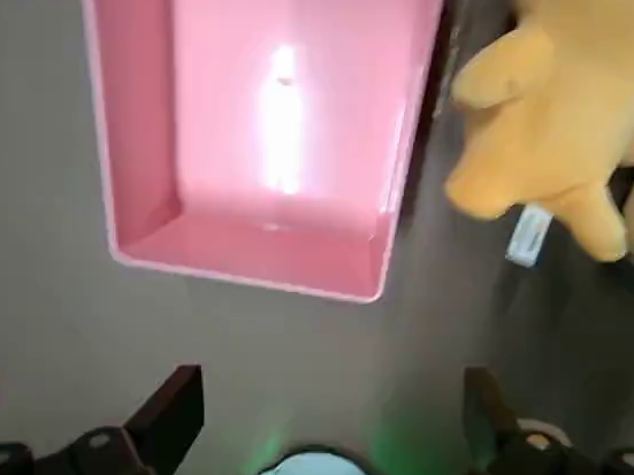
1. Which direction on screen, down or up, brings the bright yellow plush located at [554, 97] to the tag?
Down
2. Hey, if someone wanted to slide the tag so it lines up with the gripper, would they push it right or left in the photo?
Left
3. Holding the camera still, in which sideways direction must the bright yellow plush be moved to be centred in the image?
Left
4. Would the fingertips stop short of the bright yellow plush with the gripper advancing 10 in?
Nope
